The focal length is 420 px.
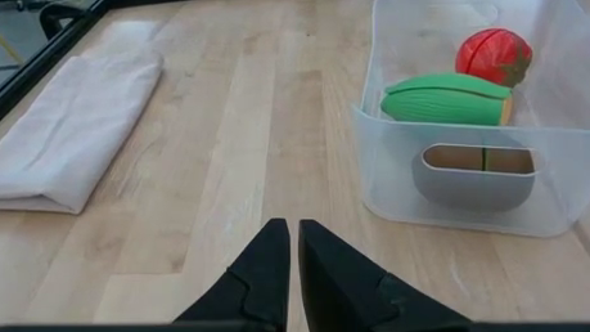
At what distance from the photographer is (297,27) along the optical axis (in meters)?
0.524

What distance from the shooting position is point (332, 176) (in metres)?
0.310

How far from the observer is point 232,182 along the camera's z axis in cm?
31.5

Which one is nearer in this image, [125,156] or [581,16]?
[581,16]

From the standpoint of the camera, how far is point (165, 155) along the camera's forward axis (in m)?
0.349

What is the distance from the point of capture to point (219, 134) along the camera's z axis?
36.5 centimetres

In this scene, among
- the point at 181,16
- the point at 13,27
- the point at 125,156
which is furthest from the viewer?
the point at 13,27

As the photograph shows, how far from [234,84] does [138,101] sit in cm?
9.9

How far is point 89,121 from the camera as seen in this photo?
0.381 meters

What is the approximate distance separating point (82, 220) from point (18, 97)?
0.256 m

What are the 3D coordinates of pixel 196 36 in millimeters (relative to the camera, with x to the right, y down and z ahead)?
(-130, -169, 536)

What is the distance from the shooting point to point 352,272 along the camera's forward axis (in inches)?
3.00

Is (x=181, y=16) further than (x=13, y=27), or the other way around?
(x=13, y=27)

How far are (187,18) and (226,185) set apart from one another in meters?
0.374

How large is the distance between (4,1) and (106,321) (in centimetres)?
431.2

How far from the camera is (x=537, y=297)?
0.226 m

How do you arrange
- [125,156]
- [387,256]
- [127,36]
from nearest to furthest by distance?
[387,256]
[125,156]
[127,36]

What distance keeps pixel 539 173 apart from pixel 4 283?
1.088 ft

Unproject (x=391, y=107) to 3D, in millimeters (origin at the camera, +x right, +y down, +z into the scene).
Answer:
(73, -45, 327)

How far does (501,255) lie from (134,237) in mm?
231

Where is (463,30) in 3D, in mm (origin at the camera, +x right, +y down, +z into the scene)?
(150, -121, 387)

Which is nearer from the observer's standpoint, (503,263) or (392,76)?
(503,263)

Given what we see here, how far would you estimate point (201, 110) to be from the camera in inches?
15.67
